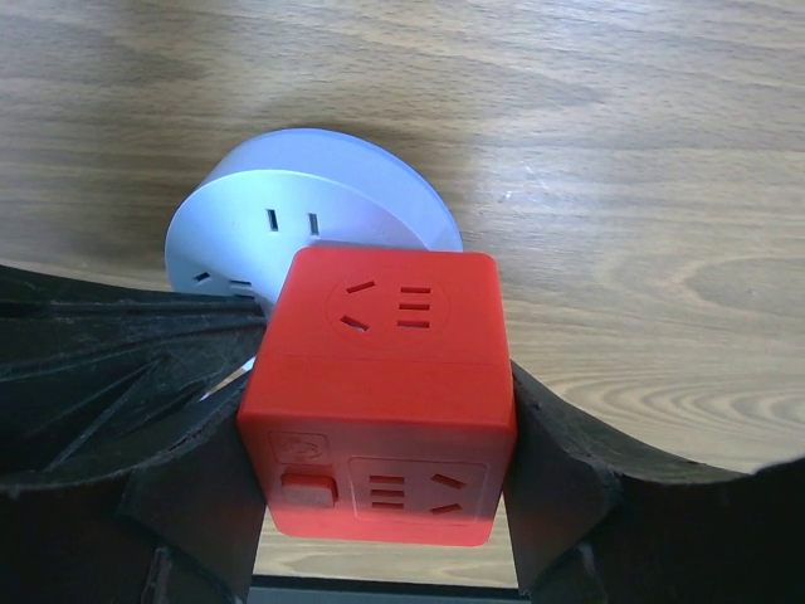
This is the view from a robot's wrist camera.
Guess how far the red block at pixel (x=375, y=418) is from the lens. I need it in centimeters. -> It's about 10.2 centimeters away.
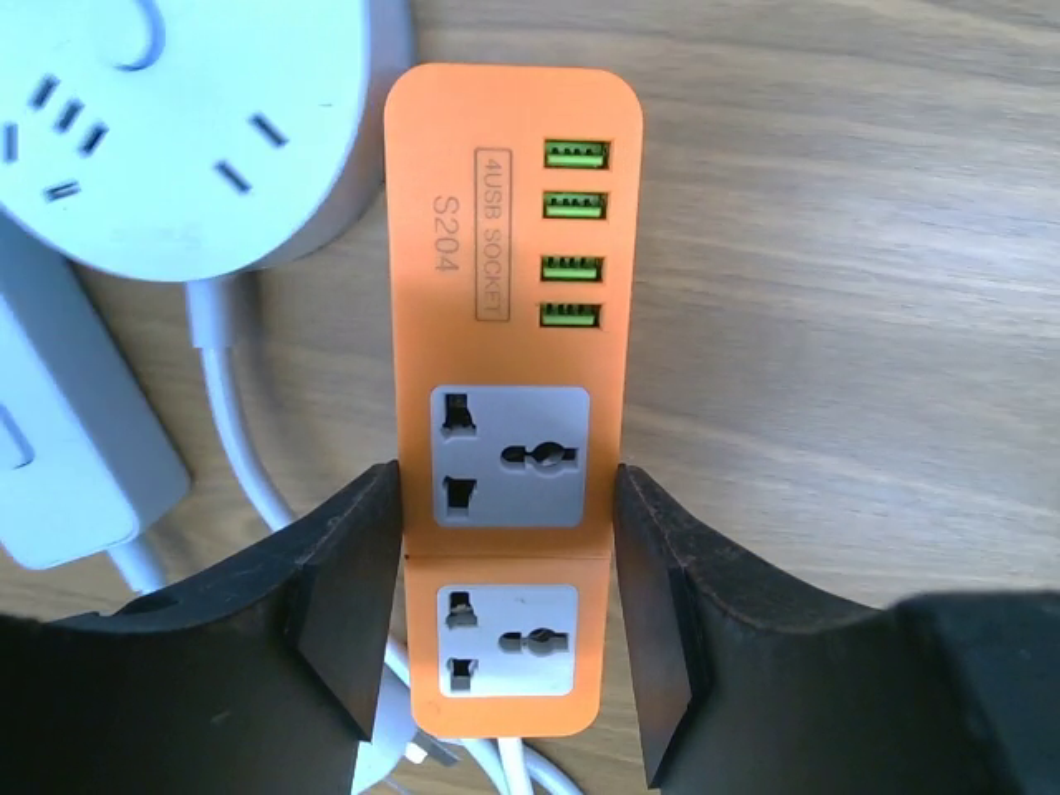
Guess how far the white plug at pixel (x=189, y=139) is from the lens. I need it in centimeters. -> It's about 12.8 centimeters away.
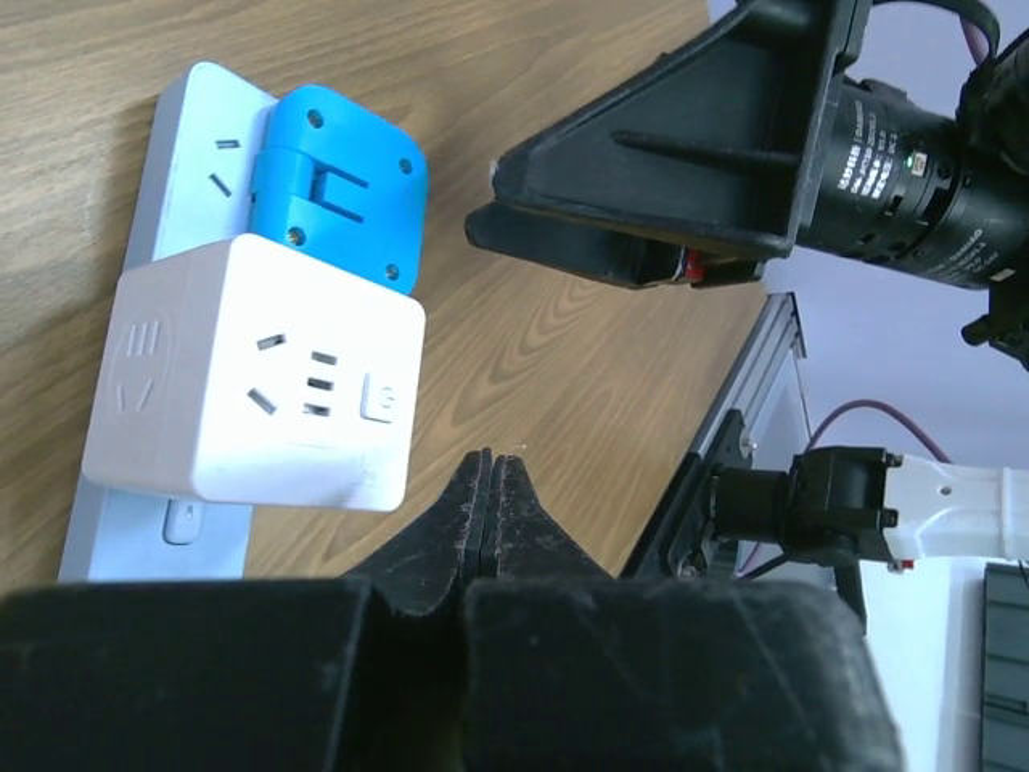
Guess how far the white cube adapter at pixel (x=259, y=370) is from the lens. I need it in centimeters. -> It's about 13.7 centimeters away.
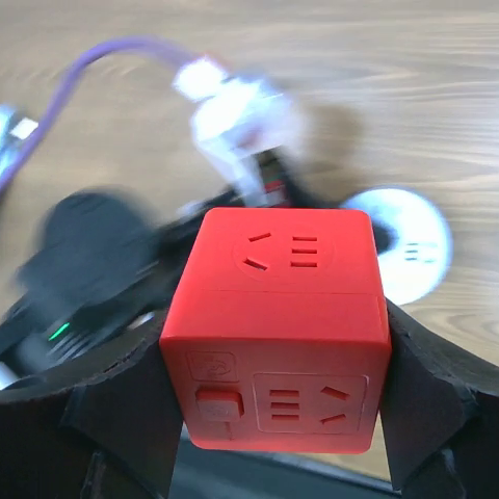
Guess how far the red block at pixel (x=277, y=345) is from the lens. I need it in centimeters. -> It's about 10.3 centimeters away.
